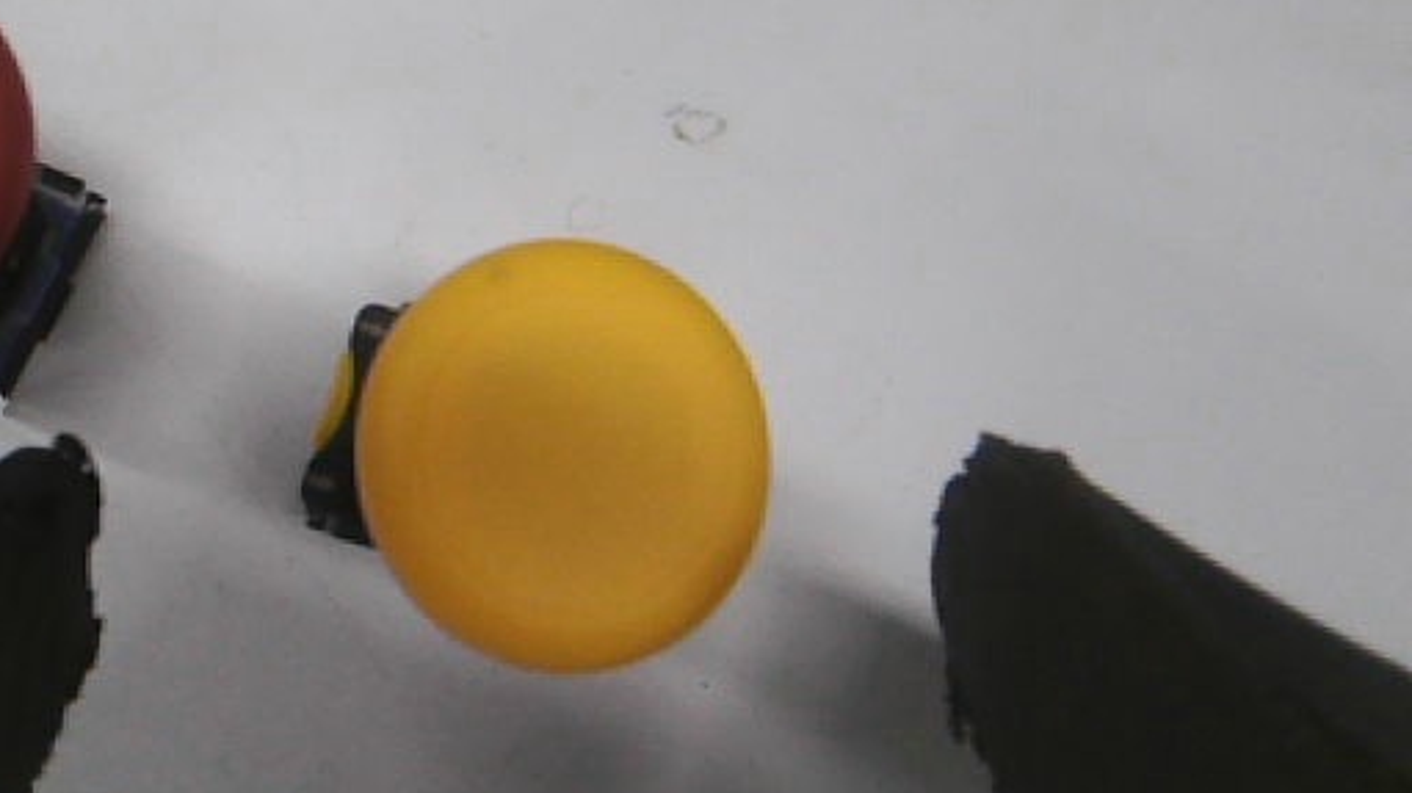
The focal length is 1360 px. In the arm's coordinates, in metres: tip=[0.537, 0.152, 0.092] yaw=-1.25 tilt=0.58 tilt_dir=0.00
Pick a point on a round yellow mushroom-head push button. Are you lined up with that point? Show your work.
Round yellow mushroom-head push button: at (562, 457)
Where the gripper would land: (515, 614)
Offset right in the picture ≈ 0.003 m
Offset up in the picture ≈ 0.014 m
Picture right, in the arm's axes = (cos(yaw), sin(yaw)) = (cos(-1.25), sin(-1.25)) = (0.315, -0.949)
Picture up, in the arm's axes = (-sin(yaw), cos(yaw)) = (0.949, 0.315)
Move = offset right · picture right + offset up · picture up = 0.003 · (0.315, -0.949) + 0.014 · (0.949, 0.315) = (0.014, 0.002) m
Goal = tip + move = (0.537, 0.152) + (0.014, 0.002) = (0.551, 0.154) m
Length of the move = √(0.014² + 0.002²) = 0.014 m
Lined up (within 0.02 m)? 0.014 < 0.02, so yes
